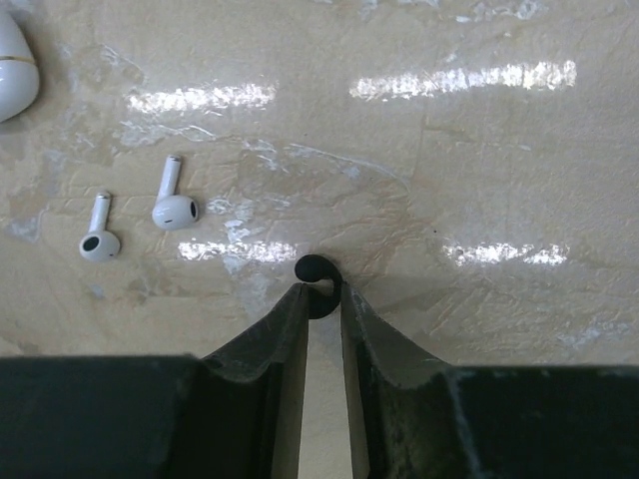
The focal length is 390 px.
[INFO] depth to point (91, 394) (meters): 0.032
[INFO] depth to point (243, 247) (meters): 0.173
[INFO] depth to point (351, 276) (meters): 0.167
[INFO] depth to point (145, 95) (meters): 0.165
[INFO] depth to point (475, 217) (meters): 0.151
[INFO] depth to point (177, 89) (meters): 0.162
